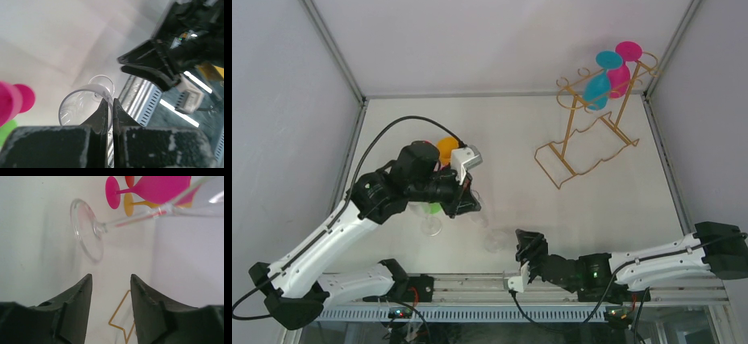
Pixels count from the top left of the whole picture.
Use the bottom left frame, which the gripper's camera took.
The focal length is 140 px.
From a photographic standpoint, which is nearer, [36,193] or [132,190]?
[36,193]

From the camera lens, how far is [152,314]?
0.070 m

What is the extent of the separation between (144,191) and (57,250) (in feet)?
0.674

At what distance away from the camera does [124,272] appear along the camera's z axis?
1.456 ft

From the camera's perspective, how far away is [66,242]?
22.8 centimetres

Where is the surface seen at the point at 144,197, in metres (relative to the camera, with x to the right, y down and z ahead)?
(0.068, -0.131, 0.292)

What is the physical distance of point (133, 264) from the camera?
0.511 metres

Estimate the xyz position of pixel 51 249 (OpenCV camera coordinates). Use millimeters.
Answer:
(-88, -14, 205)

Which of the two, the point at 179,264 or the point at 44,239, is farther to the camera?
the point at 179,264

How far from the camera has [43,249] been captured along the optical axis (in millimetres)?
193

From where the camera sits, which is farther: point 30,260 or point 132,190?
point 132,190

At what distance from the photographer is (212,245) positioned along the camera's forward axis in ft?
2.116

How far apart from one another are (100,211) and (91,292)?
0.214 metres

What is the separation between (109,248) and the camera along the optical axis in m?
0.348

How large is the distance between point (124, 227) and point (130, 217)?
0.047m

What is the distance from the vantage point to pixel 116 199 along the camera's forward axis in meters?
0.356

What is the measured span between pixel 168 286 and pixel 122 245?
0.458m
